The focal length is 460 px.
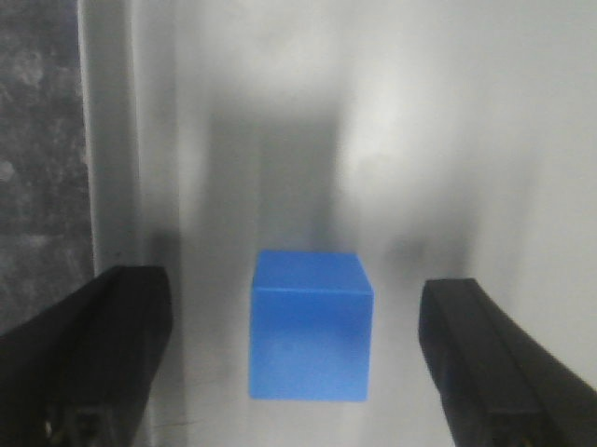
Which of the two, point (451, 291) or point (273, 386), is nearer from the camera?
point (451, 291)

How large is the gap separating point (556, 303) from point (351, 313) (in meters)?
0.092

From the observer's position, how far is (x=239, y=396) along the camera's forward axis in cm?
17.5

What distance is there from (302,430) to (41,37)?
0.553 ft

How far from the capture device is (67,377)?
0.080 m

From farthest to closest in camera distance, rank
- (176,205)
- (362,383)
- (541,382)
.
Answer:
(176,205), (362,383), (541,382)

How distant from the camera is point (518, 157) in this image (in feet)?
0.526

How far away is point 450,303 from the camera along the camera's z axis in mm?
107

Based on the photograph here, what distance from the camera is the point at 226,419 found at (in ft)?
0.582

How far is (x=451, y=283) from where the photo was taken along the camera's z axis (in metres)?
0.115

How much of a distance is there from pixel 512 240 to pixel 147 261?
0.130 m

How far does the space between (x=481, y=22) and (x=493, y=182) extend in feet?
0.175

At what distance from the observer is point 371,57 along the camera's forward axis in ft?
0.496

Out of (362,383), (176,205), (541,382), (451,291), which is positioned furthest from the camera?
(176,205)

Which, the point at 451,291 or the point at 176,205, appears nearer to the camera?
the point at 451,291

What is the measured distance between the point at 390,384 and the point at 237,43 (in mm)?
135

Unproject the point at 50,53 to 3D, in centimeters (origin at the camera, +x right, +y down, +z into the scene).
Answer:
(-7.8, -4.9, 15.1)

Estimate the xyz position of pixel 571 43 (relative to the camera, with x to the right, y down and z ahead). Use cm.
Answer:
(9.3, -5.3, 15.3)

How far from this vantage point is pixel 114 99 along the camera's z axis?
0.144m

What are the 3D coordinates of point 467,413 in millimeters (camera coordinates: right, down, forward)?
(33, 39, 86)

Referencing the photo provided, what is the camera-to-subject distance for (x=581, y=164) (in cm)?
16.2

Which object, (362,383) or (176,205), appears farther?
(176,205)

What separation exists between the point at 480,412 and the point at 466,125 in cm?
10.4
